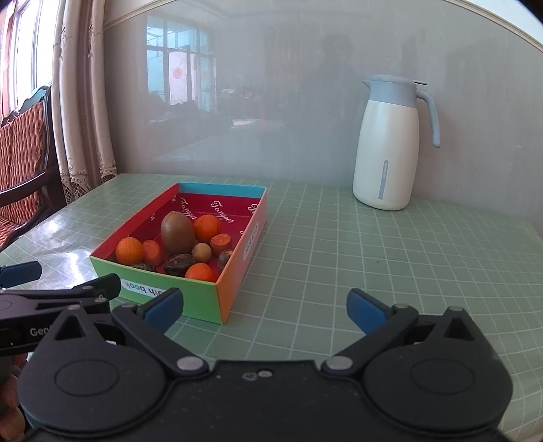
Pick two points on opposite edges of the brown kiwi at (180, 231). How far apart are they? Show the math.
Physical size ≈ 4.6 cm
Edges: (160, 236), (194, 229)
Apparent size = √((194 − 160)² + (236 − 229)²) = 35 px
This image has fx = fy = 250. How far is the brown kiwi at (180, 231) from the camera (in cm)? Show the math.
Depth = focal length × physical size / apparent size = 250 × 4.6 / 35 = 32.9 cm
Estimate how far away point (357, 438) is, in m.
0.03
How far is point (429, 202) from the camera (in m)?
0.50
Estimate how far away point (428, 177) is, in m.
0.51
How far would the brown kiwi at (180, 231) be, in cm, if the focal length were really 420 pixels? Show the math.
Depth = focal length × physical size / apparent size = 420 × 4.6 / 35 = 55.2 cm
